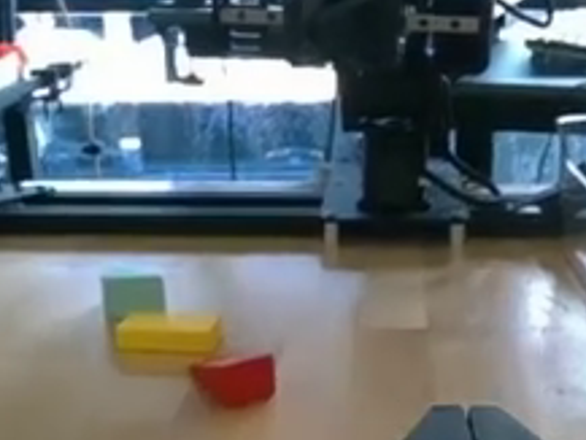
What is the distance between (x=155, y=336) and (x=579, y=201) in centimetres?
39.2

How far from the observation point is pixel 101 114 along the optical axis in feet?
10.411

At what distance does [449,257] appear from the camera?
730 millimetres

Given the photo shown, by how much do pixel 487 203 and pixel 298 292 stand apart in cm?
21.4

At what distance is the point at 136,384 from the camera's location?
1.745ft

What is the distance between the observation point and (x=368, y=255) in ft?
2.434

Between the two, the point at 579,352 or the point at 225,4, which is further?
the point at 225,4

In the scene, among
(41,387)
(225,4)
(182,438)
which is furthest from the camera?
(225,4)

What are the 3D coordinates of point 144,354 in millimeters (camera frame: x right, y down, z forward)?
(-94, 88, 569)

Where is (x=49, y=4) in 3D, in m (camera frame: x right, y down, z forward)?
(-0.891, -0.795, 3.420)

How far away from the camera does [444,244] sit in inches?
29.89

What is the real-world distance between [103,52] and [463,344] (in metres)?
2.790

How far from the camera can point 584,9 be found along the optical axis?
339.1cm

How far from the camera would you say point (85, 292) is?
67.7 centimetres

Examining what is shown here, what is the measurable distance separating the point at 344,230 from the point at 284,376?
0.828ft

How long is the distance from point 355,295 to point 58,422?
250 mm

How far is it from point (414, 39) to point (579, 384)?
10.50 inches

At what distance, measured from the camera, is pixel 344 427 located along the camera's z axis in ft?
1.555

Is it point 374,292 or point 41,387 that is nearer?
point 41,387

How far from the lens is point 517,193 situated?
823mm

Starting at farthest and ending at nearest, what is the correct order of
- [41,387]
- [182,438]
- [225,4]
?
[225,4]
[41,387]
[182,438]

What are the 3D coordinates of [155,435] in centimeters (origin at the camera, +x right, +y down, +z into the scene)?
(-7.3, 11.7, 47.1)
